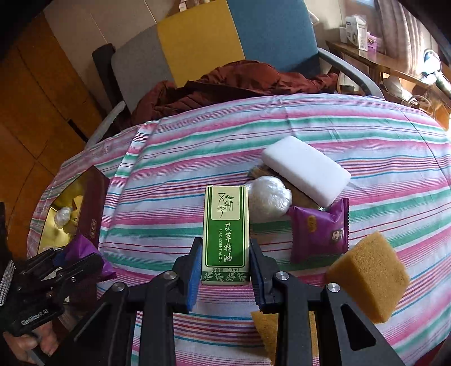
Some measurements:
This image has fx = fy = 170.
If this photo were rotated a quarter turn anticlockwise, which part would the white sponge end up in, bottom or top?
top
If only the left half of the picture were kept, would the white sponge be cropped out?
yes
